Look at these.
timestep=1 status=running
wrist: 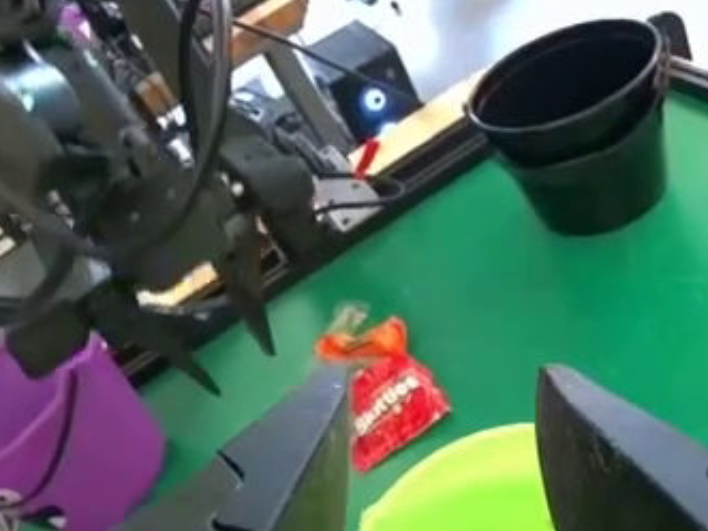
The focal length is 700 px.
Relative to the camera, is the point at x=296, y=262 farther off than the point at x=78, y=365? yes
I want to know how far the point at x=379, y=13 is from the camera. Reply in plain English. As far as I can tell, the point at x=379, y=13 is 3914 mm from the camera.
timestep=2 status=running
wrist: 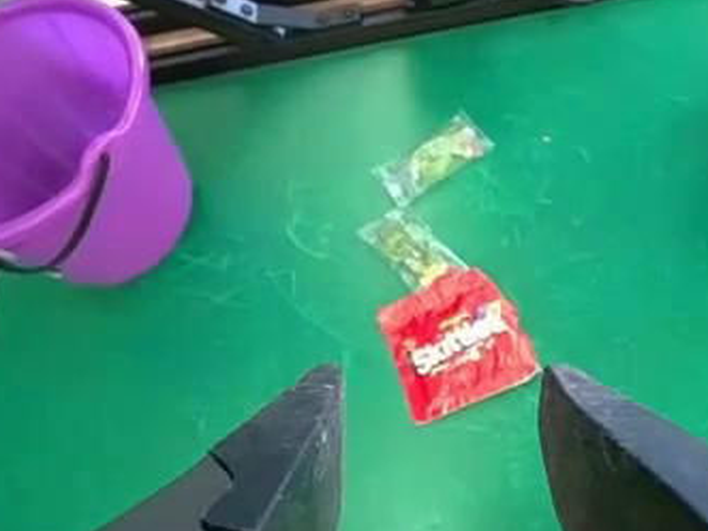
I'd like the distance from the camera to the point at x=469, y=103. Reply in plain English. The distance between the lens and the point at x=469, y=103 is 488 mm.
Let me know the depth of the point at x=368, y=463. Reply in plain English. Seen from the camera, the point at x=368, y=463 lies at a depth of 400 mm.
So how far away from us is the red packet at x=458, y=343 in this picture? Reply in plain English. The red packet at x=458, y=343 is at a depth of 407 mm.
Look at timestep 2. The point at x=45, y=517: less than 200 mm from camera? no
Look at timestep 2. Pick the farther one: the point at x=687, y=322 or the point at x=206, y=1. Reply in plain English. Of the pair the point at x=687, y=322 and the point at x=206, y=1, the one farther out is the point at x=206, y=1.
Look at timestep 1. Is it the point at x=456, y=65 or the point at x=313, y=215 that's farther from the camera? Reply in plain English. Of the point at x=456, y=65 and the point at x=313, y=215, the more distant from the viewpoint is the point at x=456, y=65.
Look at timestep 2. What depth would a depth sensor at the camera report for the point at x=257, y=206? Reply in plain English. The estimated depth of the point at x=257, y=206 from the camera is 493 mm.
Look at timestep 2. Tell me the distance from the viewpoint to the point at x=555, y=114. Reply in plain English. The distance between the camera and the point at x=555, y=114 comes out to 469 mm.
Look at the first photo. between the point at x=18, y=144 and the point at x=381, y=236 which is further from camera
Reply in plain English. Between the point at x=381, y=236 and the point at x=18, y=144, the one that lies farther from the camera is the point at x=381, y=236.
